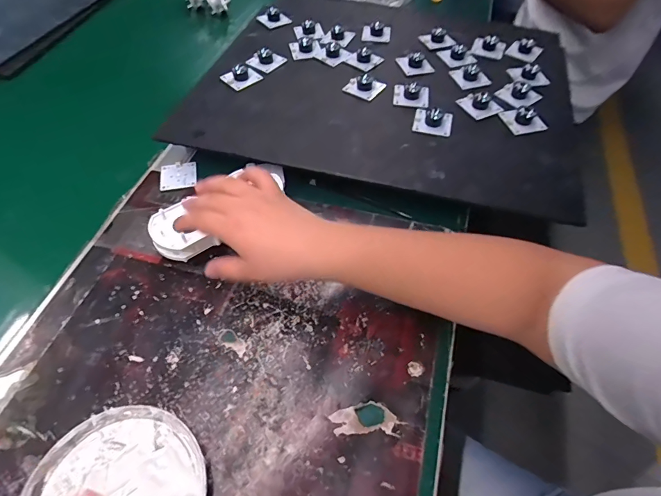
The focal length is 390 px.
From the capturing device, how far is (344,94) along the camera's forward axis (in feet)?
1.705

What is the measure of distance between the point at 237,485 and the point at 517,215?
0.350 meters

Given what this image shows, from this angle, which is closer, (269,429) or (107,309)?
(269,429)

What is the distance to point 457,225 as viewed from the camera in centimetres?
43.5

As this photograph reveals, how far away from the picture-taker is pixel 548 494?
442 millimetres

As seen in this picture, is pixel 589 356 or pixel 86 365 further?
pixel 86 365

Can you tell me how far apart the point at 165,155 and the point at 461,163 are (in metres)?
0.364

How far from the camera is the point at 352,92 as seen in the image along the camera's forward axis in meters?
0.520

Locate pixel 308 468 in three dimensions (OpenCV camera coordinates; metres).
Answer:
(-0.017, 0.169, 0.299)

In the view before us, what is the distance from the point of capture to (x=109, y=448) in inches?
12.11

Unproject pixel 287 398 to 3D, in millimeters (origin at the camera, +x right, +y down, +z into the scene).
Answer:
(-37, 126, 329)

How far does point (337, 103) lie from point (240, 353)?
328 mm

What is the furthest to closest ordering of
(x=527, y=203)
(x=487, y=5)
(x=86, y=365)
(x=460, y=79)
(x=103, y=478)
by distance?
(x=487, y=5) > (x=460, y=79) > (x=527, y=203) > (x=86, y=365) > (x=103, y=478)

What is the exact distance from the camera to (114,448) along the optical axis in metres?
0.308

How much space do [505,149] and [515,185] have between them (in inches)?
2.23

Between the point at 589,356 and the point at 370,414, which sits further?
the point at 370,414

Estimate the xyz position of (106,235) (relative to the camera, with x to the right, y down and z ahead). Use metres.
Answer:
(-0.246, -0.013, 0.429)

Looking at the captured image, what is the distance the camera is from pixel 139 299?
0.383 metres

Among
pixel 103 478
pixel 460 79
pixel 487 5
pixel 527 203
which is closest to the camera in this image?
pixel 103 478

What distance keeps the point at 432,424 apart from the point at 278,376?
13.3 cm

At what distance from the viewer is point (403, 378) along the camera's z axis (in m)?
0.339

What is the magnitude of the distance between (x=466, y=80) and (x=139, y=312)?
0.496m

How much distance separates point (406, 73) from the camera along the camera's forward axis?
0.547m
